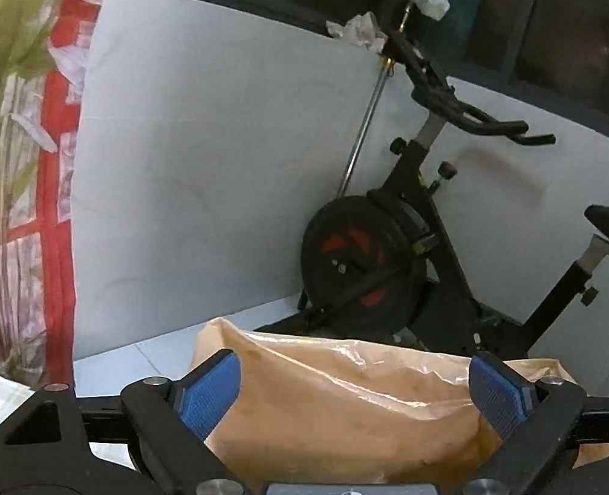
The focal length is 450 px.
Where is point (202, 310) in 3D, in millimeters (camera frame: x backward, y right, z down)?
(-1476, -341, 208)

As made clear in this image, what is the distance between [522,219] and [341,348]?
121.5 cm

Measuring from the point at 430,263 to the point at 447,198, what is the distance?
0.307m

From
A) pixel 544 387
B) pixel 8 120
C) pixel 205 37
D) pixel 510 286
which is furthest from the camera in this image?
pixel 510 286

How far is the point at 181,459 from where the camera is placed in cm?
6.9

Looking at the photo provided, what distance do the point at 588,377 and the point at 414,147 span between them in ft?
3.025

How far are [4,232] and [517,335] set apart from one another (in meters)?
1.199

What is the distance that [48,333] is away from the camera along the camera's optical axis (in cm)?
67.0

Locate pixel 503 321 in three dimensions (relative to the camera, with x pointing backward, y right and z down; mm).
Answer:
(-1165, 551, 206)

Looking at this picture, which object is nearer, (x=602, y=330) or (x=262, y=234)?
(x=602, y=330)

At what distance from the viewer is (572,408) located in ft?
0.254

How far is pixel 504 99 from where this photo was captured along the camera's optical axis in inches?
52.78

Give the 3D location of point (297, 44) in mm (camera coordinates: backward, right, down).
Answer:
(-1278, -33, -614)

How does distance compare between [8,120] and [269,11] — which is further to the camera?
[269,11]

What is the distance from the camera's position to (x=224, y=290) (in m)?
1.510

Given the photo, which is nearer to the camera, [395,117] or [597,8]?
[597,8]

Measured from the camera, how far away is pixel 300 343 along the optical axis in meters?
0.317

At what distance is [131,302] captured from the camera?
4.068 ft

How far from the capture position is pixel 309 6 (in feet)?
4.558

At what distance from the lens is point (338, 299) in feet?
4.858

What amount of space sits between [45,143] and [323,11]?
117.7cm

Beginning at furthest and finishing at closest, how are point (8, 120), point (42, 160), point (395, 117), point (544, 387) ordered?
point (395, 117) > point (42, 160) > point (8, 120) > point (544, 387)

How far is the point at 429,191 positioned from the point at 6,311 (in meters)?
1.107
